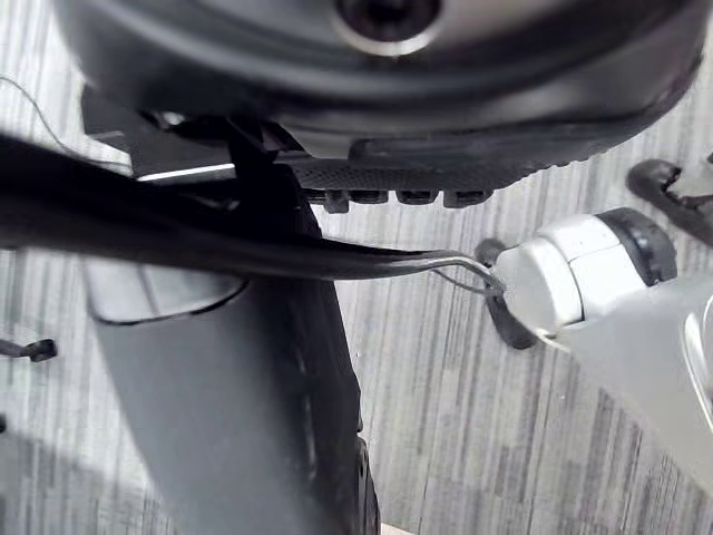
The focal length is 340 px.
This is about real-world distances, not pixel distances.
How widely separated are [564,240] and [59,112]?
119.8 cm

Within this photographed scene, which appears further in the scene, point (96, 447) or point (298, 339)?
point (96, 447)

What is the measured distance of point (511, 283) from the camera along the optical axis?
0.989 feet

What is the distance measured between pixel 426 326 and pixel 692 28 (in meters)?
0.58

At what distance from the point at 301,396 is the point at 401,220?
572mm

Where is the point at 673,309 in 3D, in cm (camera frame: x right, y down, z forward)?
(15.6, 1.8, 16.6)

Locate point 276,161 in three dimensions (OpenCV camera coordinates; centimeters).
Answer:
(-1.6, -2.1, 6.4)

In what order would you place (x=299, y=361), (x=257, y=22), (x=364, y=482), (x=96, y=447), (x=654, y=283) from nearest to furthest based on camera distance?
(x=257, y=22), (x=299, y=361), (x=364, y=482), (x=654, y=283), (x=96, y=447)

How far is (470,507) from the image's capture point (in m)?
0.59

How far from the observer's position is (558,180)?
531 millimetres

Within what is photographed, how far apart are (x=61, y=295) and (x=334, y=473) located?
3.772 ft

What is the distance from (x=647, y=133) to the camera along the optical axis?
493 millimetres

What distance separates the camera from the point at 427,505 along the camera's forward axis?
61.8 cm

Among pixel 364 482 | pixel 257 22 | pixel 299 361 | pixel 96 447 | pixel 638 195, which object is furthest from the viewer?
pixel 96 447

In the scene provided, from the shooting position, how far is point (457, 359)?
0.59 m

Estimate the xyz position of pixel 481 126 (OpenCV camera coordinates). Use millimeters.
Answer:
(19, -23, 52)

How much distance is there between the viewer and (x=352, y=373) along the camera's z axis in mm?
86

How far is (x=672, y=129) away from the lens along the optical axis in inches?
19.02

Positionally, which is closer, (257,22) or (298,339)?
(257,22)

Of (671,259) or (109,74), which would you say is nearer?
(109,74)

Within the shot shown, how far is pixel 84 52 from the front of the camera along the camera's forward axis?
4.4cm

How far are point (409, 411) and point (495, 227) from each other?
0.36 meters

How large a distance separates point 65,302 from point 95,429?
0.34 meters
